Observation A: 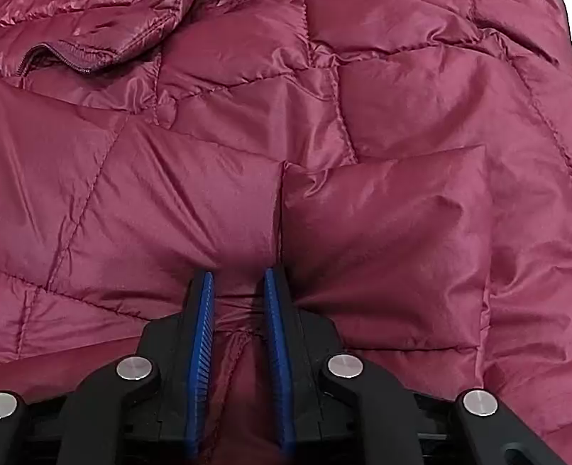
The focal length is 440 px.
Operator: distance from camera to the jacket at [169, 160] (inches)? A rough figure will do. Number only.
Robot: 4
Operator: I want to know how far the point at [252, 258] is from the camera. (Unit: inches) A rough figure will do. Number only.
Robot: 4
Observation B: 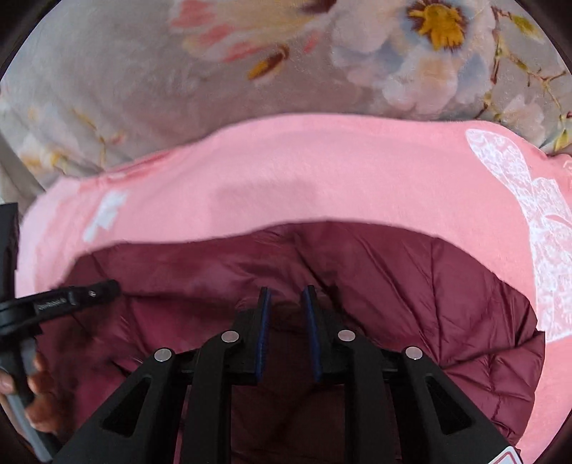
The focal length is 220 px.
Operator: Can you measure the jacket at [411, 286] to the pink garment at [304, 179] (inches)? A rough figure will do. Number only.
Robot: 5
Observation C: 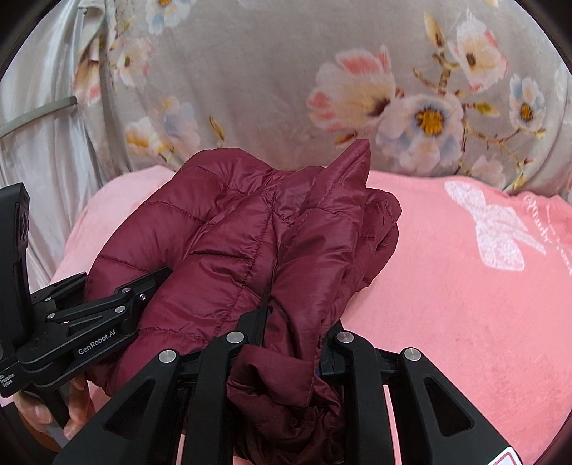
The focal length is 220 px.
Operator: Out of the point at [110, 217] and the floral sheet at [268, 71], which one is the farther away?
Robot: point at [110, 217]
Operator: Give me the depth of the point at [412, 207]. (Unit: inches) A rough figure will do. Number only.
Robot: 14
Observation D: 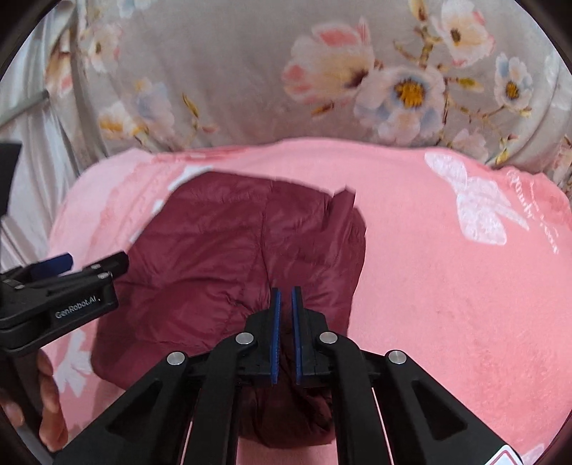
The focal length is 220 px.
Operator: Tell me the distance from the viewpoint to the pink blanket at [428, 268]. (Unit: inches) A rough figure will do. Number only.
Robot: 9
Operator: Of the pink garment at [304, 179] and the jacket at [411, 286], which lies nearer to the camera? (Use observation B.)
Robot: jacket
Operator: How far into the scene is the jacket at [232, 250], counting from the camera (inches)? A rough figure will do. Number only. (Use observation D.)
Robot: 7
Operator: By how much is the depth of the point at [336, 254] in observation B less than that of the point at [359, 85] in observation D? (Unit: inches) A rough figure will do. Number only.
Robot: 8
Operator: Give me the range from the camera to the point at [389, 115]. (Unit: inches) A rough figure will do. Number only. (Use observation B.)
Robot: 9
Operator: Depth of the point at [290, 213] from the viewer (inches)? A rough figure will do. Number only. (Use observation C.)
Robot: 6
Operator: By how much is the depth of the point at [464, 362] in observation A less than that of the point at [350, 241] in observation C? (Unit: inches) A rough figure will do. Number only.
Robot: 1
